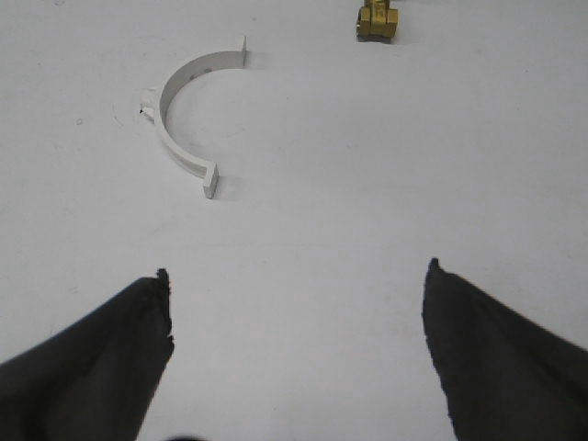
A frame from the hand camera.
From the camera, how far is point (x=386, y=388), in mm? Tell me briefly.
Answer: About 293 mm.
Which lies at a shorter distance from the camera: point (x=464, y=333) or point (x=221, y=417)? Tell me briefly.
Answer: Going with point (x=464, y=333).
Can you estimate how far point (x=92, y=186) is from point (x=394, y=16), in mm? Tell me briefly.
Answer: About 296 mm.
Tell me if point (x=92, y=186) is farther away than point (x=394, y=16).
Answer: no
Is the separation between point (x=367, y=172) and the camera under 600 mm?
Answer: yes
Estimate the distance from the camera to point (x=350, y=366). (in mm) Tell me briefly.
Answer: Looks like 298 mm.
